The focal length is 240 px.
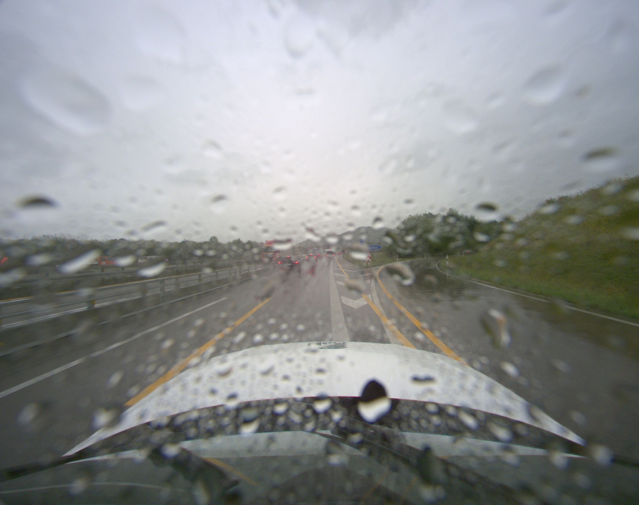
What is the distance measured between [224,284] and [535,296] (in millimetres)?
12809

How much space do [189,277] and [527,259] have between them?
20.0m

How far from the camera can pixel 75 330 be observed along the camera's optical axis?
5.00m

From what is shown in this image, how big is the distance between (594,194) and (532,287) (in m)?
15.2

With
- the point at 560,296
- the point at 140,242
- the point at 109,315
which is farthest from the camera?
the point at 140,242

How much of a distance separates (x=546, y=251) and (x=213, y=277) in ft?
64.0

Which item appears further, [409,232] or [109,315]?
[409,232]

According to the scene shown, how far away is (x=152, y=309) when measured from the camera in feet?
22.6

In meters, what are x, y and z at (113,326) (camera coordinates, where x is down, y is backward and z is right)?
(1.81, -5.84, -5.14)

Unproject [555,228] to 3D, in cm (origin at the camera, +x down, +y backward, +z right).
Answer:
(-164, -1779, 1724)

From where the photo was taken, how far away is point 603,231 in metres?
12.3

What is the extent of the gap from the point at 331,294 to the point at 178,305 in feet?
17.9

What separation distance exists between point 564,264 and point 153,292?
18.1 m

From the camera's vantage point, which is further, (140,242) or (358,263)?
(140,242)

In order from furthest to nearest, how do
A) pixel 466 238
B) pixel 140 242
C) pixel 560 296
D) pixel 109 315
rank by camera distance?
pixel 466 238
pixel 140 242
pixel 560 296
pixel 109 315

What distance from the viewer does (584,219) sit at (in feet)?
52.2

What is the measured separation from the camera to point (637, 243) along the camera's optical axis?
390 inches

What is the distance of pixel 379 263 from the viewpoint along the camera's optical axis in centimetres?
2839

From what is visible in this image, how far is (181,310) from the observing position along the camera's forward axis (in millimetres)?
8230

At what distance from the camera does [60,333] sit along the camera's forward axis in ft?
15.4

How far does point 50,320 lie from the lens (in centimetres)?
440

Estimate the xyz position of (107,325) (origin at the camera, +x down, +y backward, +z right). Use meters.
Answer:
(1.64, -5.37, -4.87)

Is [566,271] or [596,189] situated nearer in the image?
[566,271]
